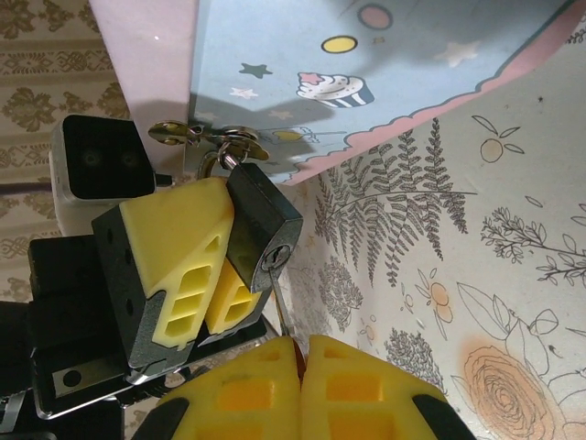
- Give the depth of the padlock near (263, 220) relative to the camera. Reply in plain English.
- The padlock near (263, 220) sits about 4.1 in away.
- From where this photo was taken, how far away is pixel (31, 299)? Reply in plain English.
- It's 22.8 in away.
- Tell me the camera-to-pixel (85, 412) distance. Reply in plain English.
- 8.6 in or so.
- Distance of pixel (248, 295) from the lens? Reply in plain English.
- About 5.7 in.
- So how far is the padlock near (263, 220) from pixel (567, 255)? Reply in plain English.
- About 3.4 in.
